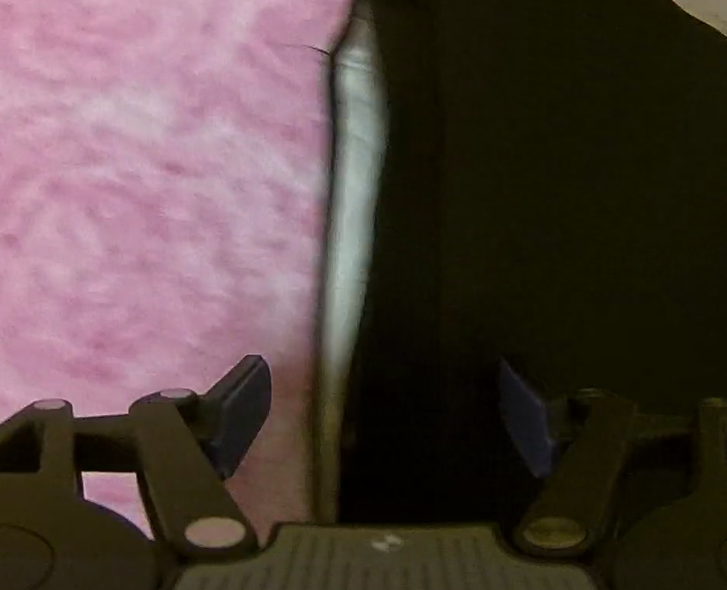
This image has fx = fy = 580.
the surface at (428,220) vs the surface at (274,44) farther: the surface at (274,44)
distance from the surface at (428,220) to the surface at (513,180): 3.2 cm
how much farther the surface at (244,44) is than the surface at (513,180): 4.6 cm
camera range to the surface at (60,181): 17.7 cm
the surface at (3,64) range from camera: 18.1 cm
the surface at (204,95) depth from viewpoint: 20.4 cm
